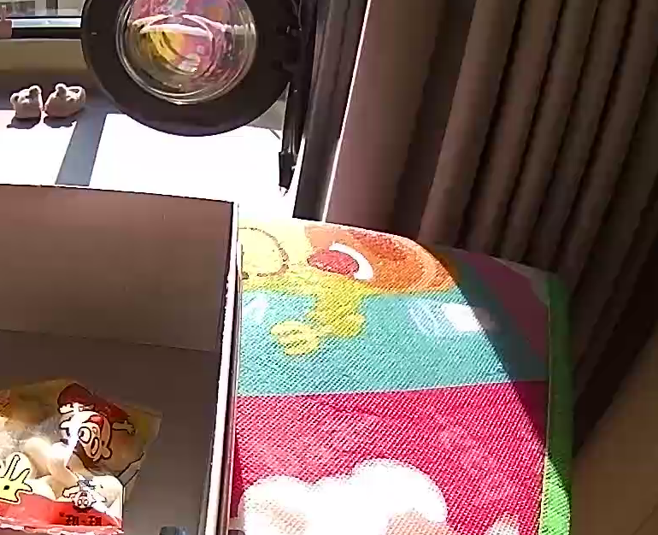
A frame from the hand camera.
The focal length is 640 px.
range the surface at (x=518, y=338) to the surface at (x=602, y=50) (cm)	28.4
deeper object, the surface at (x=602, y=50) vs the surface at (x=195, y=303)	surface at (x=602, y=50)
the surface at (x=518, y=338) distance to camera (cm)	30.2
farthest of the surface at (x=322, y=504) and the surface at (x=314, y=244)	surface at (x=314, y=244)
which farther the surface at (x=135, y=502) vs the surface at (x=591, y=196)	surface at (x=591, y=196)
